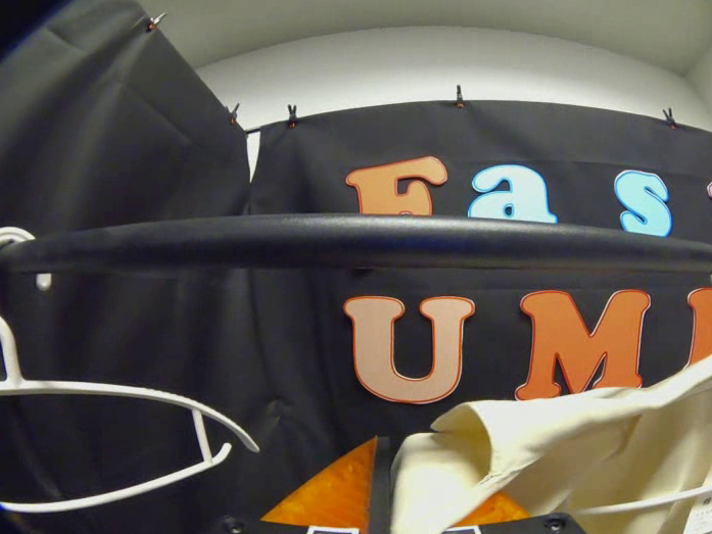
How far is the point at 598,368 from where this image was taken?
624mm

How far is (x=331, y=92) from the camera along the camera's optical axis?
112.7 centimetres

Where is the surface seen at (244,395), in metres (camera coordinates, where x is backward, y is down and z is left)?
(-0.816, 0.400, 0.323)

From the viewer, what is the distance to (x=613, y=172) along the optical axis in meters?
0.720

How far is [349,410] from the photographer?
873 mm

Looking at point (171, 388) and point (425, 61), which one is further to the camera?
point (425, 61)

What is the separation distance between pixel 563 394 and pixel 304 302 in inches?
31.30

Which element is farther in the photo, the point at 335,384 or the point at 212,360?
the point at 335,384

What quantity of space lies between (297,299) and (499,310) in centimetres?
58.5

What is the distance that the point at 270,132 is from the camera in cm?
114.0

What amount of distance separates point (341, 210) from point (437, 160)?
336 mm

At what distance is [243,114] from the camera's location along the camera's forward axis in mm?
1225

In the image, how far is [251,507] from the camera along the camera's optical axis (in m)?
0.667

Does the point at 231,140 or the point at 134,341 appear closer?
the point at 134,341

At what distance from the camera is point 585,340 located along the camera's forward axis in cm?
65.6

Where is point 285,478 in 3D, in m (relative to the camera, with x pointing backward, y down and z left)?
(-0.797, 0.729, 0.244)

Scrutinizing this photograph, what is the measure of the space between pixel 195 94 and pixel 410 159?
27.77 inches

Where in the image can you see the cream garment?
[631,448]

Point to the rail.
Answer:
[376,242]
